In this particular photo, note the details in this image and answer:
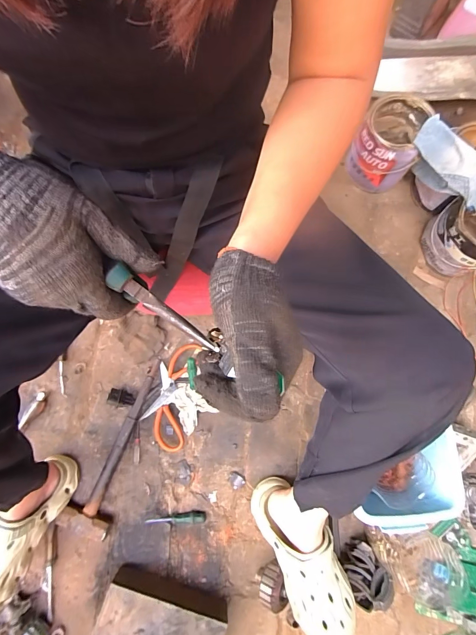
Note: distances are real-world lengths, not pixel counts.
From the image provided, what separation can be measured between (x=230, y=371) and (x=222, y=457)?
0.537 metres

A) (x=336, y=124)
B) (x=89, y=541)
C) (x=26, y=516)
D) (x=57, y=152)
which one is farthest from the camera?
(x=89, y=541)

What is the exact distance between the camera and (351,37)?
0.245 meters

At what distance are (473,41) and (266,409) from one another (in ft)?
3.868

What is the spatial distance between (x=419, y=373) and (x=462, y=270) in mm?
589

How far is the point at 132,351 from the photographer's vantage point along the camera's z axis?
72.1cm

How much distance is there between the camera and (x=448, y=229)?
72.3cm

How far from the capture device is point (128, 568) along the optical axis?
0.611m

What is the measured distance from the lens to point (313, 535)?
1.786 ft

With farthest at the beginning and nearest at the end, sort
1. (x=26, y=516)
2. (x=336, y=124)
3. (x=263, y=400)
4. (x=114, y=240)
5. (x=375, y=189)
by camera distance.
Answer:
(x=375, y=189) > (x=26, y=516) > (x=336, y=124) > (x=114, y=240) > (x=263, y=400)

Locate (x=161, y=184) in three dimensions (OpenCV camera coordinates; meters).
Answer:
(-0.088, -0.151, 0.364)

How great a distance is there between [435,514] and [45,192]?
696 millimetres

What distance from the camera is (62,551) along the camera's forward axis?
0.620 meters

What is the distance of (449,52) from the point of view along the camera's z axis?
858 millimetres

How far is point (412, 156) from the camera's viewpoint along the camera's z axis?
2.434ft

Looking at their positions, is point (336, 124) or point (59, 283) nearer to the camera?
point (59, 283)

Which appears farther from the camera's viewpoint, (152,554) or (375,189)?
(375,189)

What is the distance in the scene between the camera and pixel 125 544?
0.632 metres

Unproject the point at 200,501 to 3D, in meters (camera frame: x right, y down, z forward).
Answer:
(-0.076, 0.378, 0.659)

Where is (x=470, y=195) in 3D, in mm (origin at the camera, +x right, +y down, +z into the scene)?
(501, -262, 688)

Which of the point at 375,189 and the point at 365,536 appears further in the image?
the point at 375,189

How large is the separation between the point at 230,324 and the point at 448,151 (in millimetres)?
768

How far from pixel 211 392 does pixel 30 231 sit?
15.5cm
